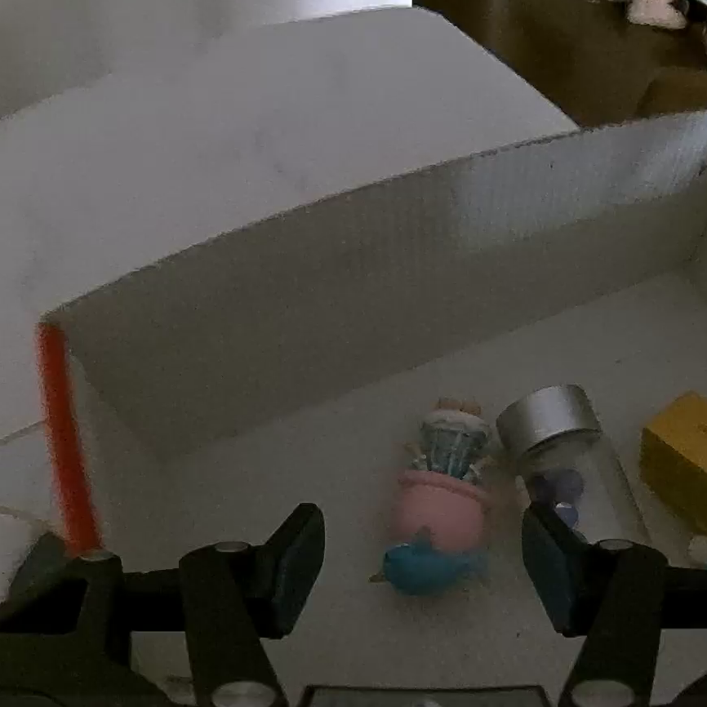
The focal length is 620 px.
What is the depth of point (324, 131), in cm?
35.5
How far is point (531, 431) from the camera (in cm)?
22.6
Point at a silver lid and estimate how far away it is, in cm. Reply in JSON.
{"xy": [545, 414], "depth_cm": 22.5}
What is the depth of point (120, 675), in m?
0.06
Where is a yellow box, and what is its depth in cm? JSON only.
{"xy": [704, 462], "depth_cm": 20.9}
